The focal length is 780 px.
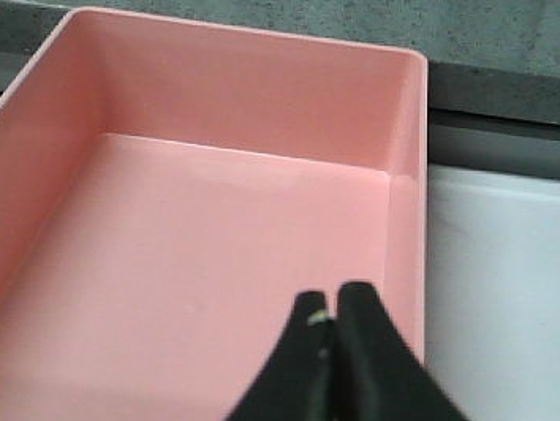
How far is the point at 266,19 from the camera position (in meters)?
0.54

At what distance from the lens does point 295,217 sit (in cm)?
52.1

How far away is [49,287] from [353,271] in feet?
0.59

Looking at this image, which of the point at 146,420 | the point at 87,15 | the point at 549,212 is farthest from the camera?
the point at 549,212

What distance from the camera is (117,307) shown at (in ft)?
1.50

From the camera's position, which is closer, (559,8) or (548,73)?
(548,73)

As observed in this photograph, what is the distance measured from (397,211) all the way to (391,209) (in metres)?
0.04

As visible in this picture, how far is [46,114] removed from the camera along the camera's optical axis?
48.6 centimetres

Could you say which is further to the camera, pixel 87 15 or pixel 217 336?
pixel 87 15

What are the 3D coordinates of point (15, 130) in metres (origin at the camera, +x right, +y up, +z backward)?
(-0.149, 0.046, -0.450)

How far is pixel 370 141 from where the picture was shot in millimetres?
548

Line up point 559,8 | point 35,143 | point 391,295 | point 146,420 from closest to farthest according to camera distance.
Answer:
point 146,420, point 391,295, point 35,143, point 559,8

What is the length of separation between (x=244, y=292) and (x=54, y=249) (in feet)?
0.39

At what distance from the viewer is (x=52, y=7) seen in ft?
1.75

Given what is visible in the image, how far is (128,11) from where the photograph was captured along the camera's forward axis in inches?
21.08

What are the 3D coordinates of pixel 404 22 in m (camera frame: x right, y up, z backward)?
(0.090, 0.136, -0.552)

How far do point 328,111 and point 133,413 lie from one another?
0.24 meters

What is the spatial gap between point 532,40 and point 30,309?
0.38 metres

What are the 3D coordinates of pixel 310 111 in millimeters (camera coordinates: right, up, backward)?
(21, 69, -537)

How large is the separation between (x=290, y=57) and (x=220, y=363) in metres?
0.20

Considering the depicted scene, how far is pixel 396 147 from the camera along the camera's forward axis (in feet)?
1.76

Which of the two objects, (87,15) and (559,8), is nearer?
(87,15)

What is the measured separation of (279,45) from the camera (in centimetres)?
50.5
